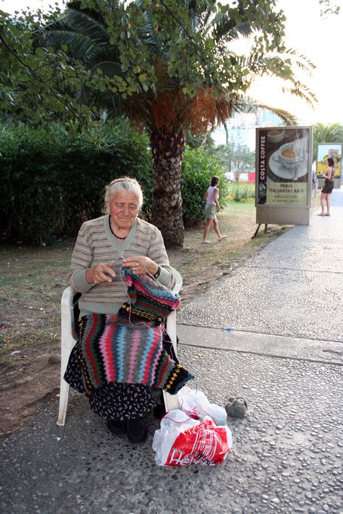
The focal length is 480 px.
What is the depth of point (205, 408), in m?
2.834
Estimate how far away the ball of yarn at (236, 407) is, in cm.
299.4
